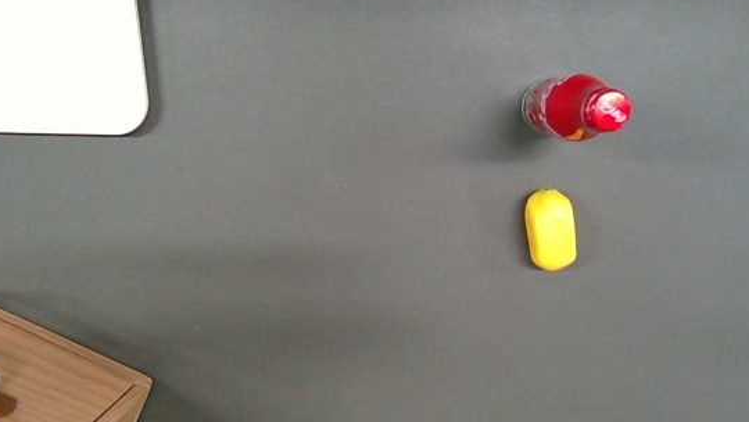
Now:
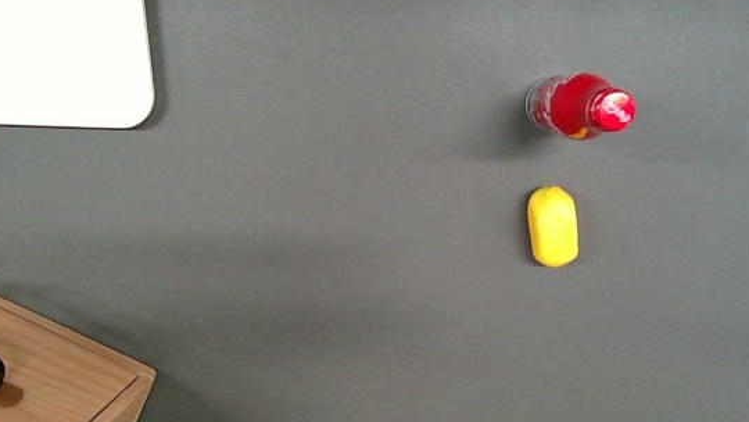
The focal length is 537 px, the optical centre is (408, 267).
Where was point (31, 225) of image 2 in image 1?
[25, 233]
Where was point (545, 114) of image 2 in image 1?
[541, 116]
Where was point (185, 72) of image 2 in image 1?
[178, 78]
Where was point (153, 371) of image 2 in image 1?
[149, 379]
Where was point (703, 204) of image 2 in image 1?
[702, 206]
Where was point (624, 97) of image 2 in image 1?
[620, 97]
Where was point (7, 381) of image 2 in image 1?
[0, 390]
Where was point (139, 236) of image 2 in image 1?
[134, 243]
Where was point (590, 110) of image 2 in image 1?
[585, 110]
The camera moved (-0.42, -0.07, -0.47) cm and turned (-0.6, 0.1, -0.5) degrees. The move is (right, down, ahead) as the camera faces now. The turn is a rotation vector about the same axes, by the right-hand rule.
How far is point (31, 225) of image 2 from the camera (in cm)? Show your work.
In image 1: (25, 233)
Lens distortion: small
Without the rotation = (25, 233) rotated by (0.6, -0.1, 0.5) degrees = (24, 224)
Shift in x = 24 - 31 = -7 px, too small to triangulate
Estimated depth ≈ 55.6 cm
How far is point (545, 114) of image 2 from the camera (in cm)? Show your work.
In image 1: (541, 116)
Lens distortion: small
Without the rotation = (541, 116) rotated by (0.6, -0.1, 0.5) degrees = (542, 111)
Shift in x = 542 - 545 = -3 px, too small to triangulate
Estimated depth ≈ 43.6 cm
